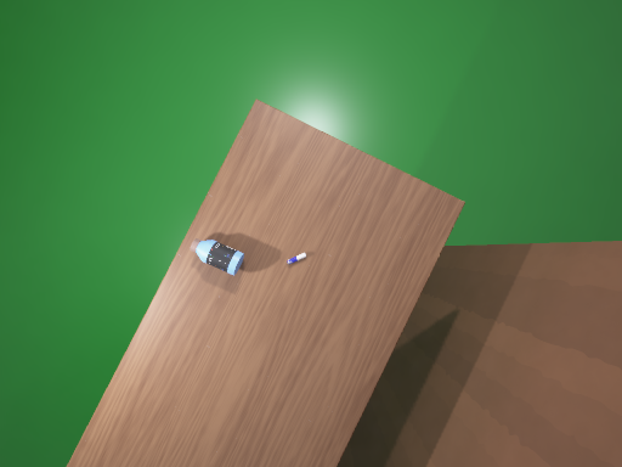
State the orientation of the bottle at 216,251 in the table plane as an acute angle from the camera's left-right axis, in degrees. 24
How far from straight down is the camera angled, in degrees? 3
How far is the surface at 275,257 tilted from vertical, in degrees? 90
